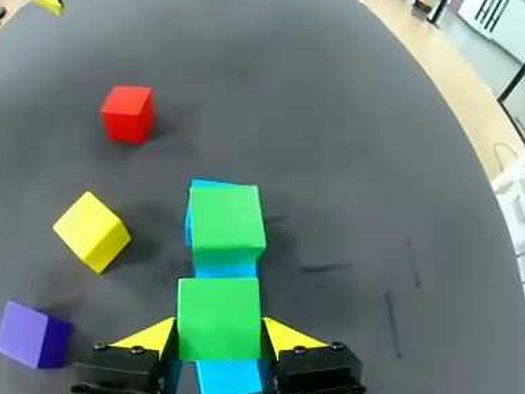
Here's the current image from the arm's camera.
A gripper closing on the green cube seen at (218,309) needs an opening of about 27 mm.
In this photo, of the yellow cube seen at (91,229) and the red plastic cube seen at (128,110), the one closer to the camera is the yellow cube.
